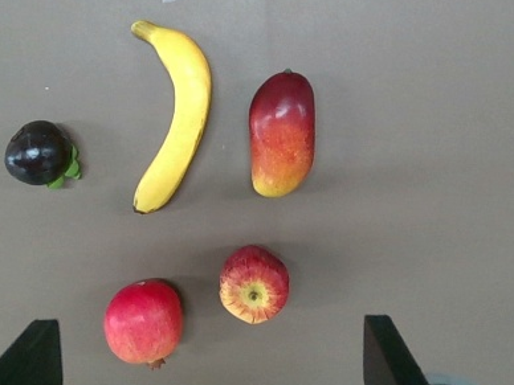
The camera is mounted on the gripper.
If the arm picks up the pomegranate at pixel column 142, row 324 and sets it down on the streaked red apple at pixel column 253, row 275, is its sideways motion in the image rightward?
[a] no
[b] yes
b
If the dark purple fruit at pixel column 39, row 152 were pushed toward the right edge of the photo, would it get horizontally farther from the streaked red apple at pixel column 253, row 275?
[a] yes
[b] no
b
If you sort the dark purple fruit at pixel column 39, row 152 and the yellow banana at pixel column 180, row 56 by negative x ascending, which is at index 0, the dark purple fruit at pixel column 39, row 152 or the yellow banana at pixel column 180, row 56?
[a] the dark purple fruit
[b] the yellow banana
b
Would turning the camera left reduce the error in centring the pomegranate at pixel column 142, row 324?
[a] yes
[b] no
a
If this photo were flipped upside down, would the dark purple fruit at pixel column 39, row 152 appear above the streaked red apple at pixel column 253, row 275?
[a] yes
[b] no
b
